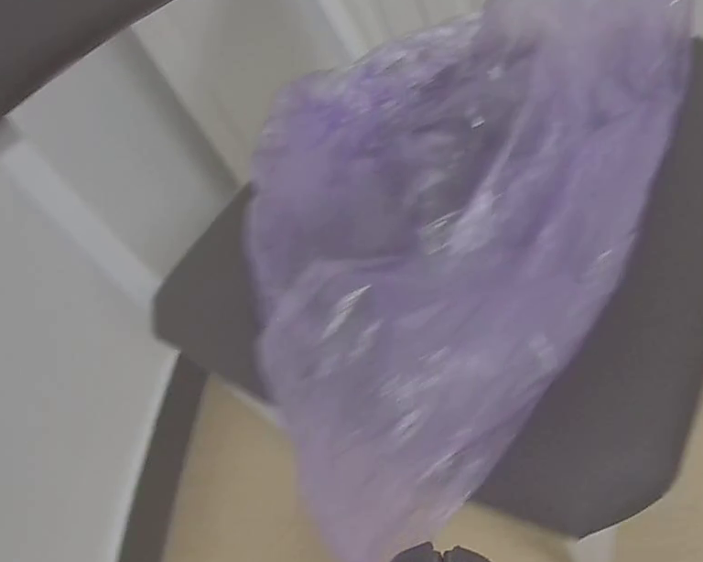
So how far away from us is the point at x=247, y=338 in this picture? The point at x=247, y=338 appears at a camera distance of 28.1 cm.
Say which is more distant from the camera: the point at x=642, y=290 or the point at x=373, y=178. Between the point at x=642, y=290 and the point at x=373, y=178, the object deeper in the scene is the point at x=373, y=178.
Estimate the true distance between the point at x=649, y=554 and the point at x=247, y=338. The 3D distance between the point at x=649, y=554 and the point at x=247, y=338 comes to 50.1 cm.
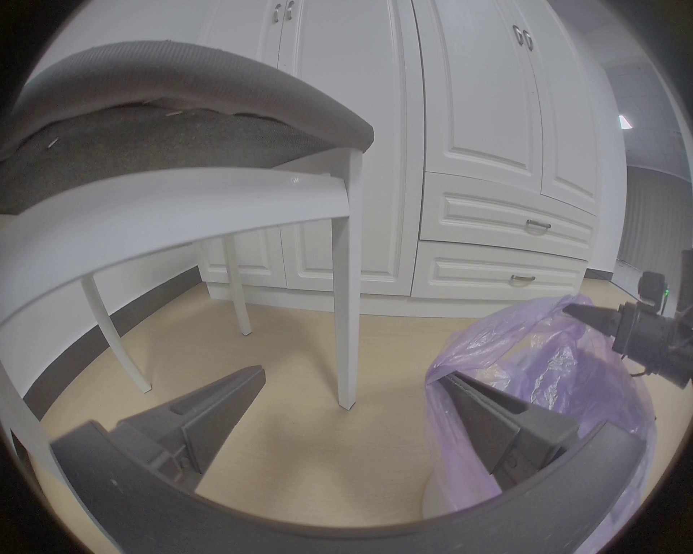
So how far away from us is the point at x=353, y=152 in this picture? The point at x=353, y=152 appears at a camera distance of 15.9 cm.
Say which is more distant from the camera: the point at x=277, y=242 or the point at x=187, y=304. Between the point at x=277, y=242 and the point at x=187, y=304, the object deeper in the scene is the point at x=187, y=304.
Estimate the true distance between the point at x=186, y=220 and the point at x=300, y=220. The 3D distance between the point at x=186, y=220 and the point at x=300, y=220 comes to 7.8 cm.
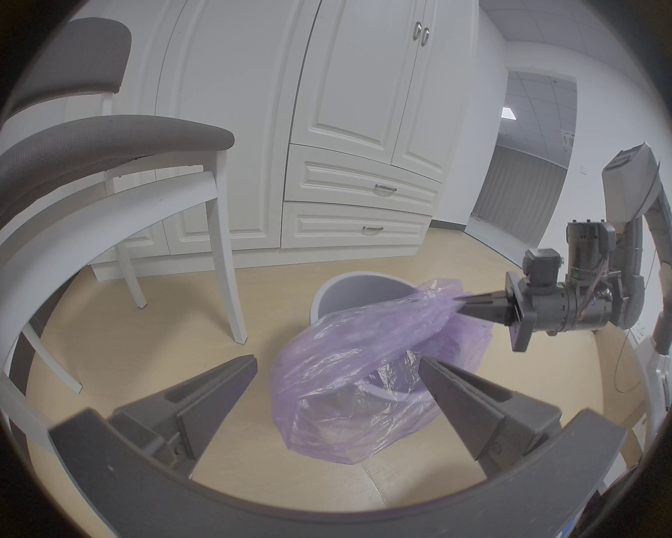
So how far away from us is the point at x=209, y=305 in this picture? The point at x=209, y=305 appears at a camera distance of 46.9 cm.
Say which is more distant from the camera: the point at x=279, y=165 or the point at x=341, y=307. Between the point at x=279, y=165 and the point at x=341, y=307, the object deeper in the scene is the point at x=279, y=165.
Estimate the true distance between the point at x=279, y=165 and the point at x=341, y=307. The 3D distance between the point at x=279, y=165 and the point at x=341, y=307 comes to 45.9 cm.
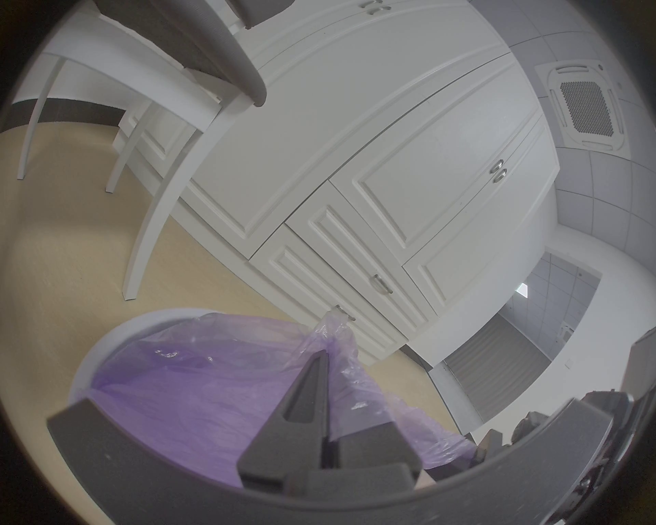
So how far away from us is the point at x=460, y=249 in this picture? The point at x=460, y=249 appears at a camera distance of 62.1 cm.
Say which is more distant from the camera: the point at x=432, y=133 or the point at x=468, y=320. Between the point at x=432, y=133 and the point at x=468, y=320, the object deeper in the scene is the point at x=468, y=320.
Estimate the true distance between the point at x=432, y=133 and the point at x=468, y=320. The 3D distance between the point at x=432, y=133 and the point at x=468, y=320 comes to 201.1 cm.
